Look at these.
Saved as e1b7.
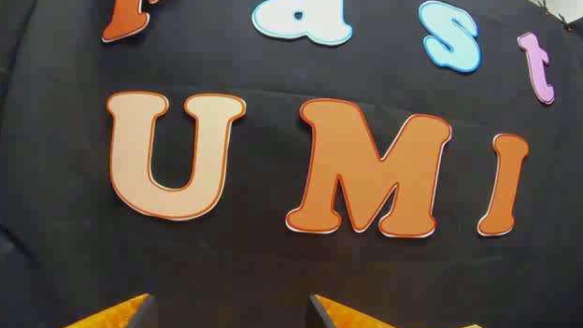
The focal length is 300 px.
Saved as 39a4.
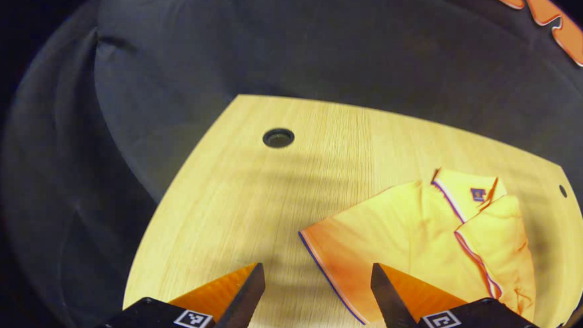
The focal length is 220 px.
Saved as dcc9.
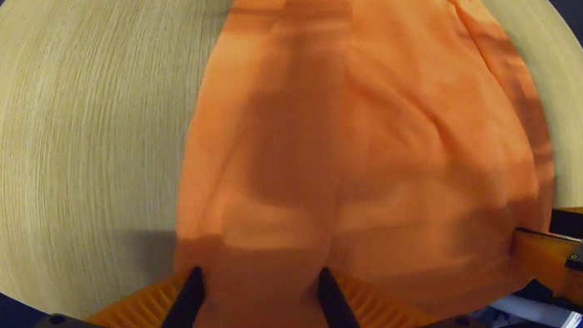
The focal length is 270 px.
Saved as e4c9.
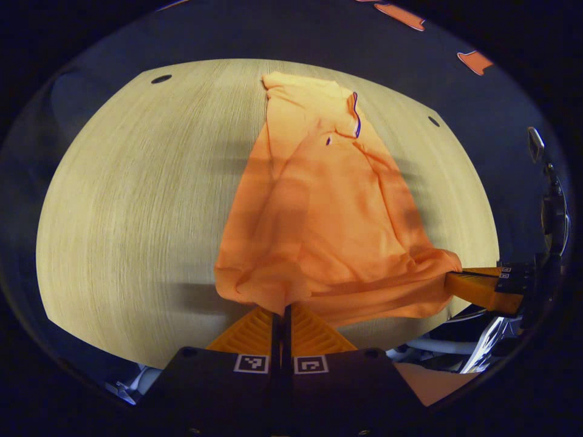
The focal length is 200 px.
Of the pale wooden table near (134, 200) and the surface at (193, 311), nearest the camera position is the surface at (193, 311).
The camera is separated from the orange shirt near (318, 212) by 22.0 cm.
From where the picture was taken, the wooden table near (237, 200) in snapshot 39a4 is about 29.8 cm away.
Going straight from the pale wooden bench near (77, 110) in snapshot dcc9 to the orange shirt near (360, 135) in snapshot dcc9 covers 18.9 cm.
